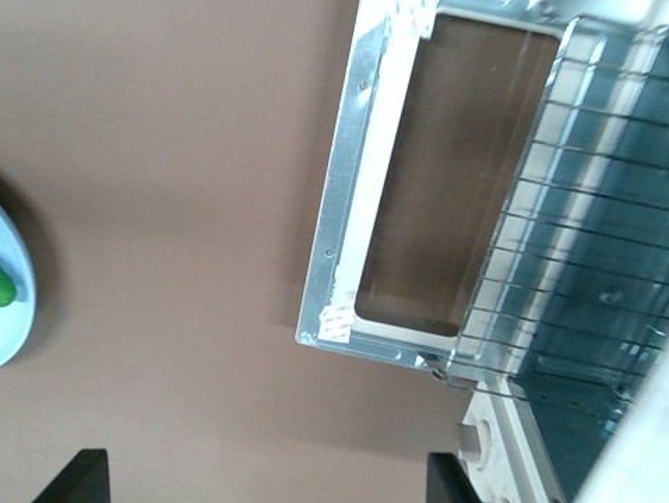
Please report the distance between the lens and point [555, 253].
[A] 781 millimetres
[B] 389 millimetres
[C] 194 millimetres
B

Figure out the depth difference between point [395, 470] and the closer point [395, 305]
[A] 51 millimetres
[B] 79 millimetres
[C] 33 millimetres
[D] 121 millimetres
B

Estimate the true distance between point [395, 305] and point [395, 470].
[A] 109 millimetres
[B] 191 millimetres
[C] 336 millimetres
B

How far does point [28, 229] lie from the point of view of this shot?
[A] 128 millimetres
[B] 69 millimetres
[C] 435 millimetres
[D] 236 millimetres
C

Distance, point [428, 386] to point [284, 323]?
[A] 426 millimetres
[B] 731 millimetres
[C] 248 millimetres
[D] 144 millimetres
D

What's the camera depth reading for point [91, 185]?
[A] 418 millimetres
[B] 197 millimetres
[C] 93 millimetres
A

